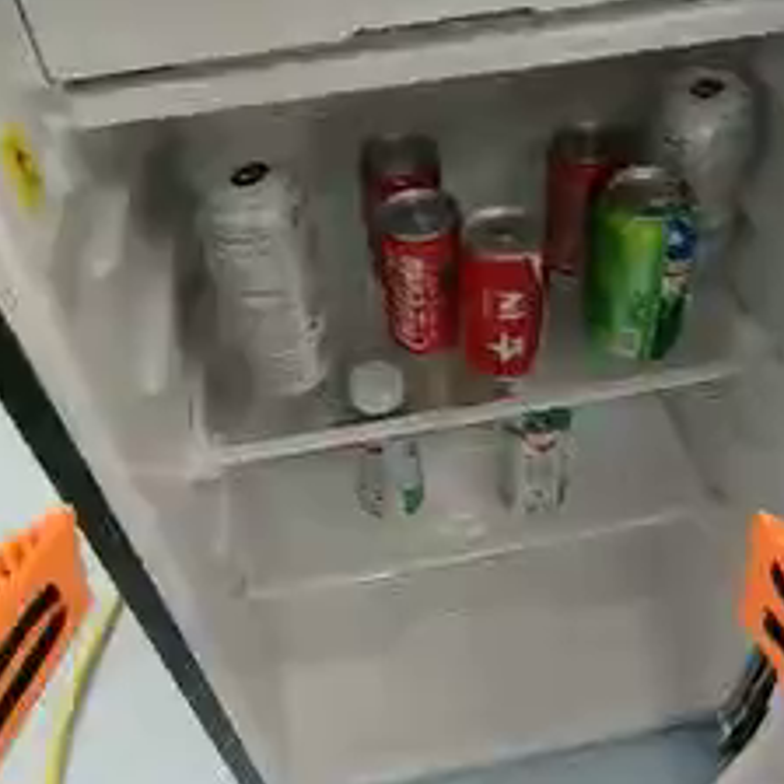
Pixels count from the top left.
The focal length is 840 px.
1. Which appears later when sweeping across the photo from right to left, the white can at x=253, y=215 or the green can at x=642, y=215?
the white can
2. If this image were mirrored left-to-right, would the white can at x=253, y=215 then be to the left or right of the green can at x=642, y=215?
right
